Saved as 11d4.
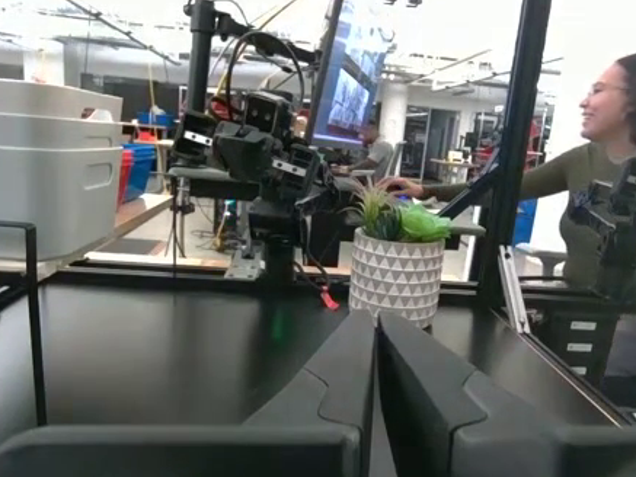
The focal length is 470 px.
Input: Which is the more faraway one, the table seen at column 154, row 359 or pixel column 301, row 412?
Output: the table seen at column 154, row 359
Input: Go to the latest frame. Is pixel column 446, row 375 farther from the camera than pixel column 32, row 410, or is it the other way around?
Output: pixel column 32, row 410
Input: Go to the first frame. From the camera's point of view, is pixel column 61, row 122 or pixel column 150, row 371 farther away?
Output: pixel column 150, row 371
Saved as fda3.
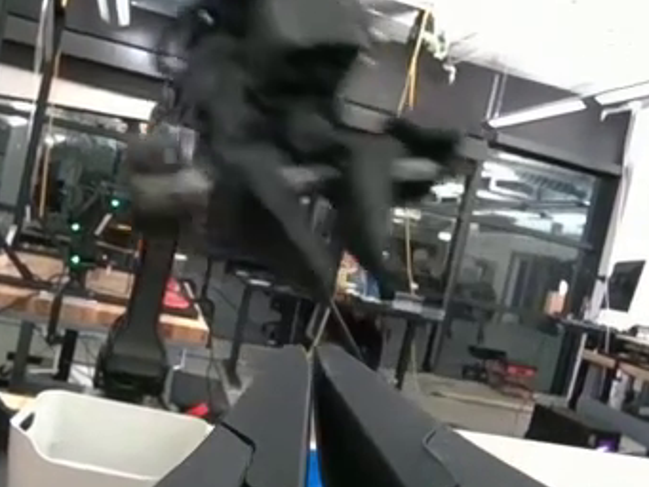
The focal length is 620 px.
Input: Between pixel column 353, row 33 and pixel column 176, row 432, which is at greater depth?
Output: pixel column 176, row 432
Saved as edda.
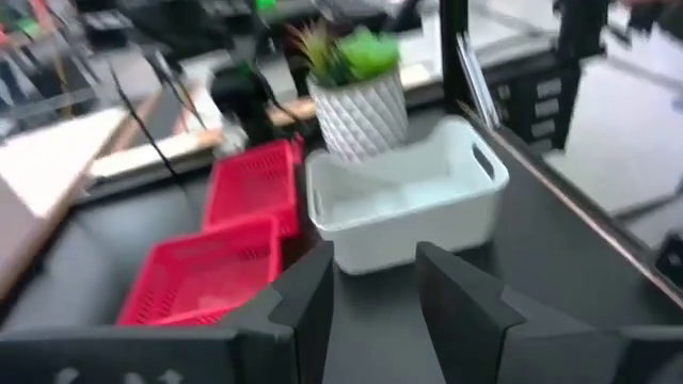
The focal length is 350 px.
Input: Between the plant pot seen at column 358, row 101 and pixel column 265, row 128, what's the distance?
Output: 216 mm
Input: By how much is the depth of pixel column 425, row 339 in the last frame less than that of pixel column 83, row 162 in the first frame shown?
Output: 72 mm
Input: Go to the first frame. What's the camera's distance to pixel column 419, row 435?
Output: 70 mm
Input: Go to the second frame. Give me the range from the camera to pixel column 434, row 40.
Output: 4838 mm
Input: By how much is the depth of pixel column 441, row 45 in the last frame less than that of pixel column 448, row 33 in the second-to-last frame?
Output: 4215 mm
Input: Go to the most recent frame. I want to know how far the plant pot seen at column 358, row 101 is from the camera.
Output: 447 mm
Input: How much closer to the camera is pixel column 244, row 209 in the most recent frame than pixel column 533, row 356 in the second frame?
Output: 4447 mm
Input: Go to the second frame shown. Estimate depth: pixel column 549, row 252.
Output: 5022 mm
